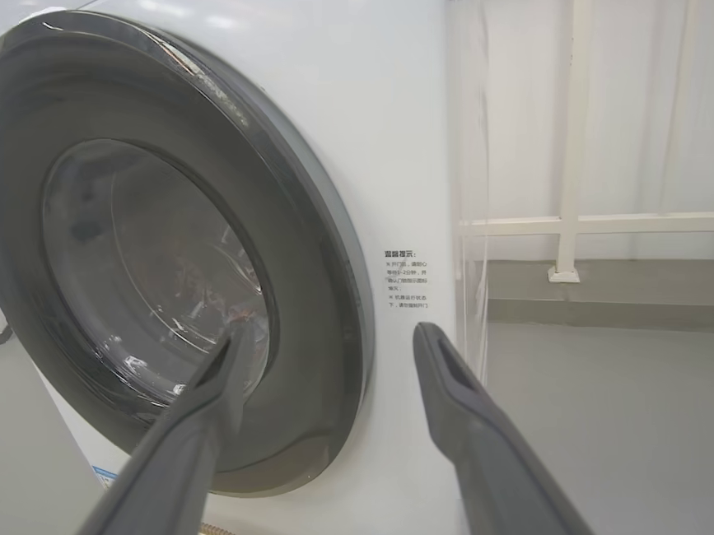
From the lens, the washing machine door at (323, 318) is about 11.3 inches away.
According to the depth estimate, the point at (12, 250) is 15.9 inches from the camera.
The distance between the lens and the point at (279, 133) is 10.0 inches.
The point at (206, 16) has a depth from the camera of 10.1 inches.
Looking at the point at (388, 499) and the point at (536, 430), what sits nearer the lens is the point at (388, 499).
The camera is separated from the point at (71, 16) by 10.3 inches.
